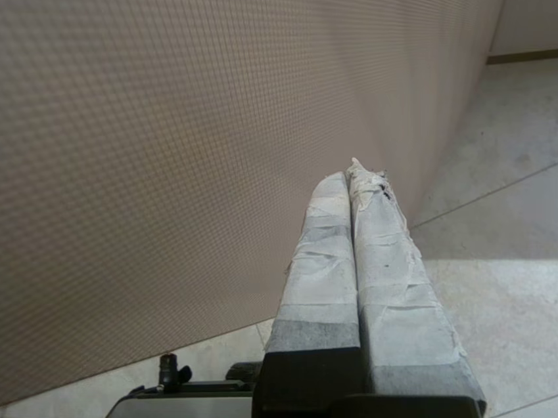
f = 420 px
What depth would a depth sensor at the camera report for the point at <503, 46>? Measure in mm. Tell me briefly.
Answer: The point at <503, 46> sits 683 millimetres from the camera.
camera to the point at <486, 309> distance pls
Measure in mm. Tell me briefly.
Answer: The distance from the camera to the point at <486, 309> is 700 millimetres.
How far from the point at <520, 408> is the point at <445, 199>? Measure in mm. Tell me briefly.
Answer: The point at <445, 199> and the point at <520, 408> are 368 millimetres apart.
Give the depth of the point at <445, 199> relative to the camera. Measure in mm. Tell me briefly.
Answer: The range from the camera to the point at <445, 199> is 746 millimetres.
Say the depth of the point at <499, 117>. Measure in mm. Tell me briefly.
Answer: Measured from the camera, the point at <499, 117> is 740 millimetres away.
Give me the depth of the point at <547, 162>. Measure in mm. Tell me briefly.
Answer: Seen from the camera, the point at <547, 162> lies at a depth of 703 millimetres.
Check: the point at <535, 164> nearer than 1700 millimetres to camera?
Answer: yes
